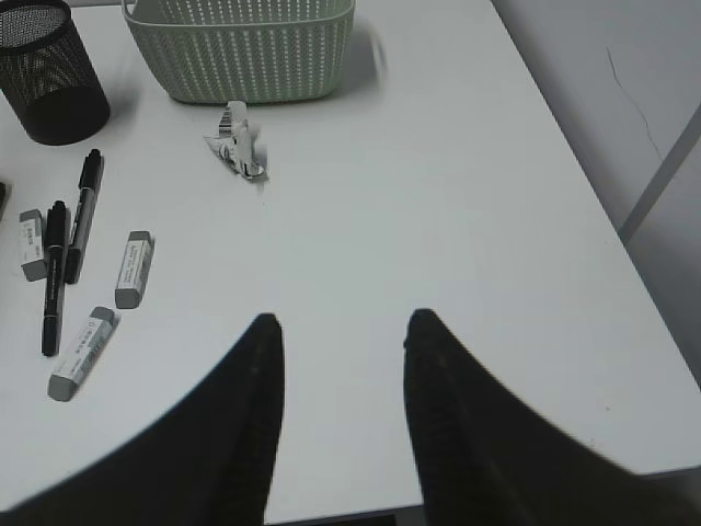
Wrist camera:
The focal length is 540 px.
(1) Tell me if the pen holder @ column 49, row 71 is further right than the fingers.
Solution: Nope.
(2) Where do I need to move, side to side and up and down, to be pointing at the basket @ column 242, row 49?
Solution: It needs 80mm left and 34mm up.
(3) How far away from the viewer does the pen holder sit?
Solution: Its depth is about 425mm.
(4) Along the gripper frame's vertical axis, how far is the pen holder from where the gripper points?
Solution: Moving 20mm up aligns it.
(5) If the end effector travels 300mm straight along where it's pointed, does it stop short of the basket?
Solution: Yep.
